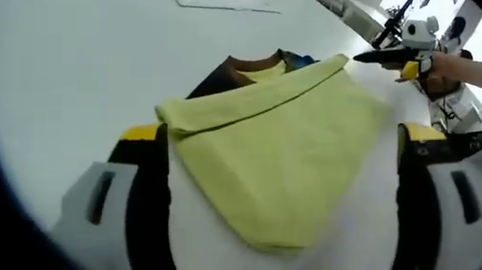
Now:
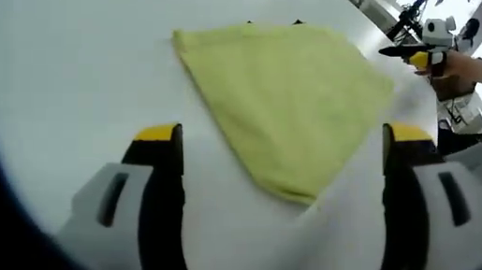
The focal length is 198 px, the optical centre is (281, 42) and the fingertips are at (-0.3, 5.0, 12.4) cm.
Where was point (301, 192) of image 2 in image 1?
[287, 245]
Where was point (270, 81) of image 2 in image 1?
[251, 134]
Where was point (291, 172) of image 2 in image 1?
[276, 227]
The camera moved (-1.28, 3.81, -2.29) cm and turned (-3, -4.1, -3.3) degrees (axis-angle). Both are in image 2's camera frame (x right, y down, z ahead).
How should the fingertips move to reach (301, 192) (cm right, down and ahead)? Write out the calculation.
Match in image 1: (287, 245)
Lens distortion: too large to triangulate
Depth by eye ~ 12.2 cm
Right of the camera ~ 1.6 cm
Down from the camera ~ 11.8 cm
Offset = (right, down, depth) - fingertips = (1.6, 11.8, 12.2) - (-0.3, 5.0, 12.4) = (1.9, 6.8, -0.2) cm
Between the fingers? no
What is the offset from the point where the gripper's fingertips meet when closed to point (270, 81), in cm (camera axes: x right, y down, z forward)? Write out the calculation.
Match in image 1: (251, 134)
Lens distortion: too large to triangulate
Depth by eye ~ 22.0 cm
Right of the camera = (x - centre x) * depth / focal length = (270 - 281) * 22.0 / 198 = -1.2 cm
Down from the camera = (y - centre y) * depth / focal length = (81 - 42) * 22.0 / 198 = 4.3 cm
Offset = (right, down, depth) - fingertips = (-1.2, 4.3, 22.0) - (-0.3, 5.0, 12.4) = (-0.9, -0.7, 9.6) cm
Between the fingers? no
